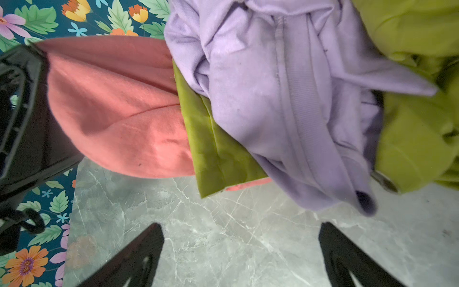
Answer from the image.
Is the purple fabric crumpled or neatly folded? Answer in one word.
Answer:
Crumpled
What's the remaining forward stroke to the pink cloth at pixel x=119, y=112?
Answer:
6.7 cm
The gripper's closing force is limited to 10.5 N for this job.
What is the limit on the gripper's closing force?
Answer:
10.5 N
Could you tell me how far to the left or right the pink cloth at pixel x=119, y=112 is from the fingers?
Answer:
9.8 cm to the left
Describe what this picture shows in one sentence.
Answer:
Crumpled purple, green and coral fabrics lie on a grey marbled surface beside a dark floral-patterned one, with a black object at the left and two dark gripper fingers at the bottom.
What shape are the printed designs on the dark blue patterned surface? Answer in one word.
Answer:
Floral
